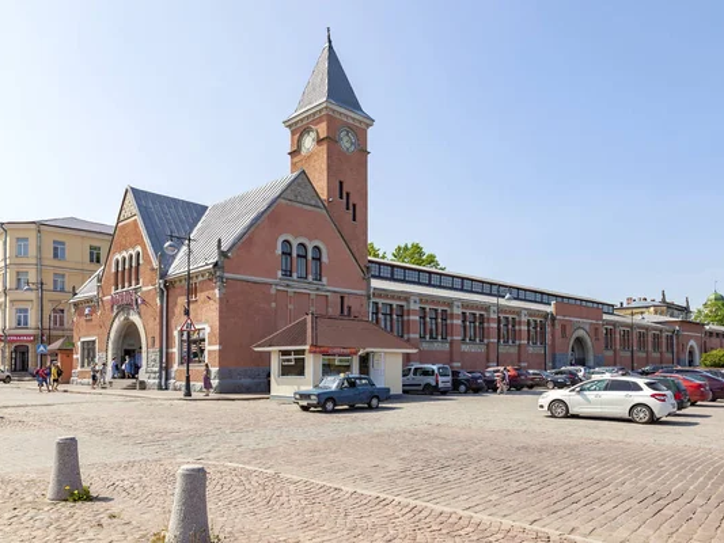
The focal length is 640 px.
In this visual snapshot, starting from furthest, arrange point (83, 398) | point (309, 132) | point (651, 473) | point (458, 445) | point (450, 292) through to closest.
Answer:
point (450, 292) → point (309, 132) → point (83, 398) → point (458, 445) → point (651, 473)

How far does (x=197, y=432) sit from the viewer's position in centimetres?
1686

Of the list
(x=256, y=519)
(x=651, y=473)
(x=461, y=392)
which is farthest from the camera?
(x=461, y=392)

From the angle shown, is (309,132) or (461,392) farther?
(309,132)

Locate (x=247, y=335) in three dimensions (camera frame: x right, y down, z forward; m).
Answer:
(-6.35, 3.59, 35.36)

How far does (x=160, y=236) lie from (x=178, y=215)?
10.8ft

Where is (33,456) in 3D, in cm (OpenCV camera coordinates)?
(-647, 365, 1249)

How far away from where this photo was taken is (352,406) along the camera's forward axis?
25904 millimetres

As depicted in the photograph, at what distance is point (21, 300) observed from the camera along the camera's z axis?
6097cm

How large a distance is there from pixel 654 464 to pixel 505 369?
90.6 feet

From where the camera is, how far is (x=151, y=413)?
2279 centimetres

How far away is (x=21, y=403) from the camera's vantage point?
88.4 feet

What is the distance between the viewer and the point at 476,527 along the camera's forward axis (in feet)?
24.4

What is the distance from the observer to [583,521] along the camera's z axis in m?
7.87

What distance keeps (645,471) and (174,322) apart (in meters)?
30.4

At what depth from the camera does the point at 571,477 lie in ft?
35.3

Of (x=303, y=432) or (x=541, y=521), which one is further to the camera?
(x=303, y=432)

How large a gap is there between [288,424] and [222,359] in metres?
15.6

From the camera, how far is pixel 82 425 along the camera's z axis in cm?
1831

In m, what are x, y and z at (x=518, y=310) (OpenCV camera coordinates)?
(15.05, 3.73, 61.46)

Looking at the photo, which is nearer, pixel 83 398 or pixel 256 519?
pixel 256 519

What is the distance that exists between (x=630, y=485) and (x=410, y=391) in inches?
1095

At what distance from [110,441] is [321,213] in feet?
88.2
